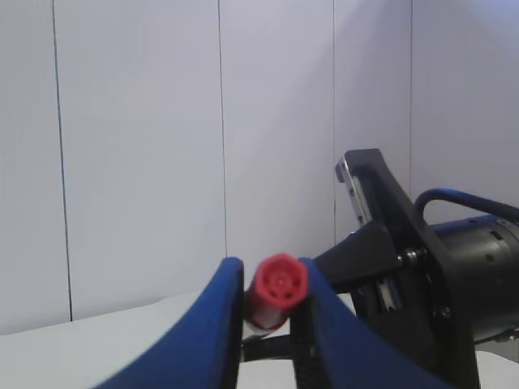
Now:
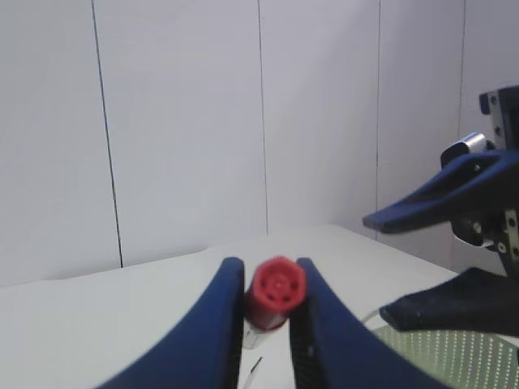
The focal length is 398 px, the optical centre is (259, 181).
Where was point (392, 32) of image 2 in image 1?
[344, 88]
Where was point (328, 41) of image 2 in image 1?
[285, 95]
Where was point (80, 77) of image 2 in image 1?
[37, 124]
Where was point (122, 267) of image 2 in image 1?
[71, 320]
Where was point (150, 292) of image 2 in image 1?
[100, 347]
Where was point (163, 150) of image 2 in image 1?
[121, 197]
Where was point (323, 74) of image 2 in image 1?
[281, 125]
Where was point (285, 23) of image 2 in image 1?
[245, 77]
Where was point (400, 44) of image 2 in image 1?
[352, 99]
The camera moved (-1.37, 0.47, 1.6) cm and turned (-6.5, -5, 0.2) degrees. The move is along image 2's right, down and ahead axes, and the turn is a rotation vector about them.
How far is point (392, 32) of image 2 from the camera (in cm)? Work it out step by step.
Match in image 1: (344, 88)
Lens distortion: small
With the camera's turn undone = (344, 88) rotated by (6.5, 5, -0.2) degrees = (384, 36)
Disparity in x = 384 - 392 = -8 px, too small to triangulate
Estimated depth ≈ 119.8 cm
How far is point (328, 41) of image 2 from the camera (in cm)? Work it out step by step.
Match in image 1: (285, 95)
Lens distortion: small
With the camera's turn undone = (285, 95) rotated by (6.5, 5, -0.2) degrees = (321, 45)
Disparity in x = 321 - 328 = -7 px, too small to triangulate
Estimated depth ≈ 111.0 cm
